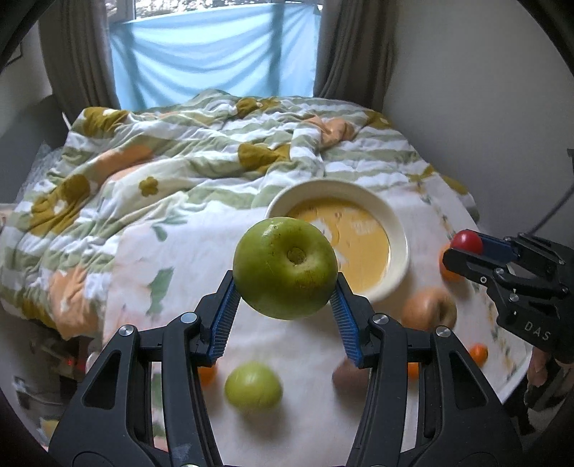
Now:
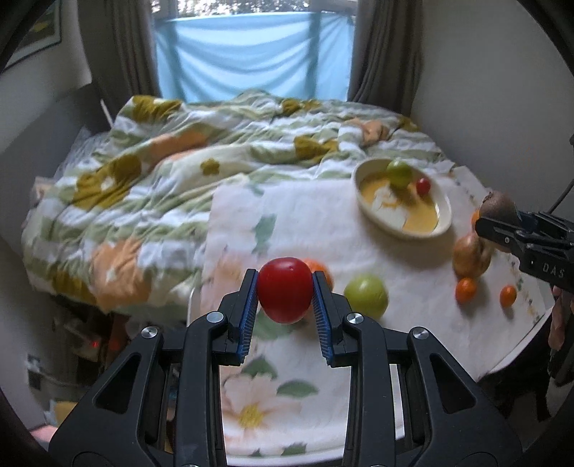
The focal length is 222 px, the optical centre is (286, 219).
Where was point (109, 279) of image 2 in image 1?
[63, 309]
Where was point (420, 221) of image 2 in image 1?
[363, 267]
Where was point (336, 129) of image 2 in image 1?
[291, 131]
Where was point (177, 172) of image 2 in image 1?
[117, 193]
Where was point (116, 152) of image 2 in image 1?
[69, 170]
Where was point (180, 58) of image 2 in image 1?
[137, 61]
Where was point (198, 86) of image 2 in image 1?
[156, 90]
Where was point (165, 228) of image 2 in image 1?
[106, 257]
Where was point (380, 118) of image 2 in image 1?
[345, 115]
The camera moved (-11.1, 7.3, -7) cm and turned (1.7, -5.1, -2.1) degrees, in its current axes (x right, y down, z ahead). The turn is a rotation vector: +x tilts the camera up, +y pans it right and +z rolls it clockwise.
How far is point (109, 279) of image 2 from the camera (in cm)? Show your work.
Match in image 1: (63, 309)
Lens distortion: too large to triangulate
Depth by eye ≈ 44.0 cm
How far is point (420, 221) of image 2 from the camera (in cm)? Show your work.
Match in image 1: (363, 267)
Lens distortion: too large to triangulate
Depth by eye ≈ 33.3 cm
